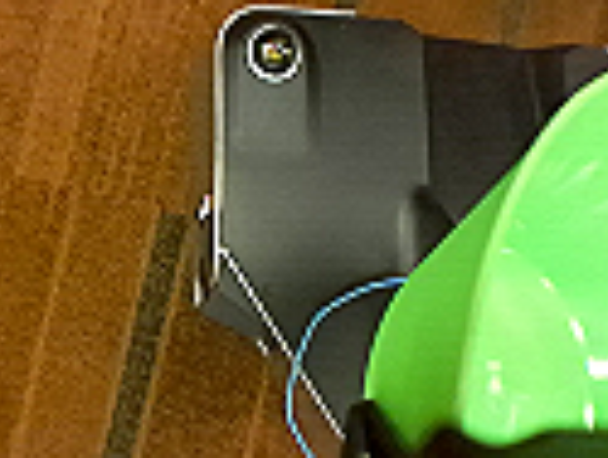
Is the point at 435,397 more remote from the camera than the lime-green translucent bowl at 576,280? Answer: nope
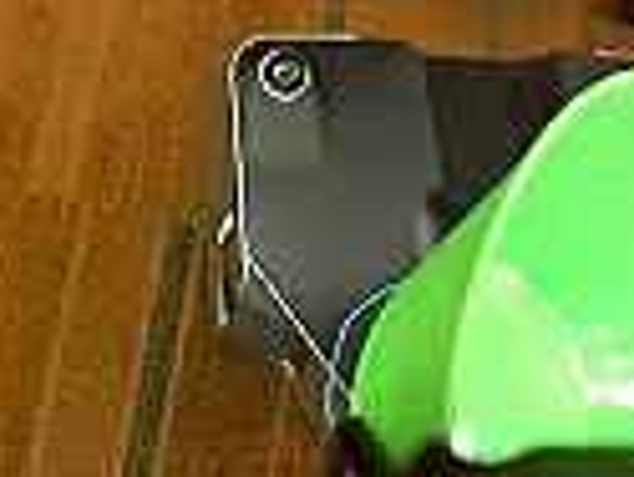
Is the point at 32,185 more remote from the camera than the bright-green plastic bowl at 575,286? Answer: yep
